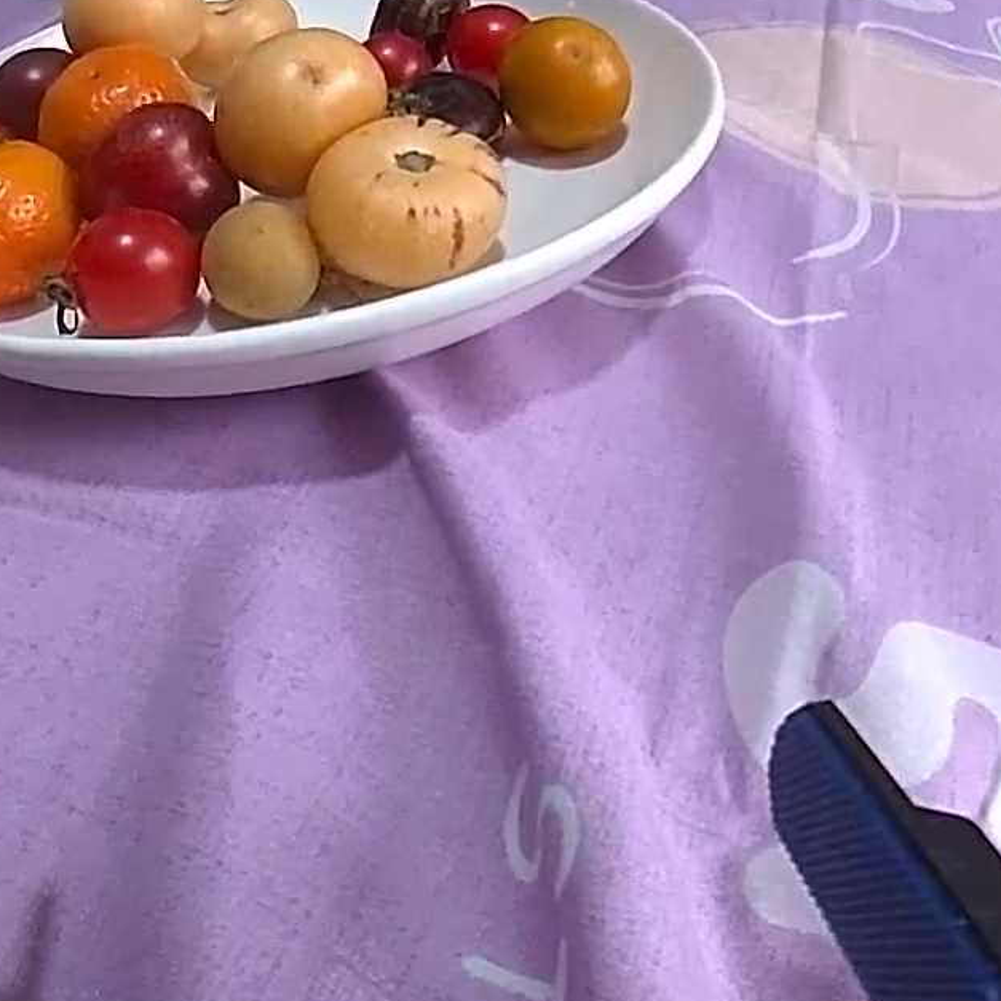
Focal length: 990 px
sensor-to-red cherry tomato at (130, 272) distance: 216 mm.
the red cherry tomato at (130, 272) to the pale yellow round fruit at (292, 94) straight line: 58 mm.
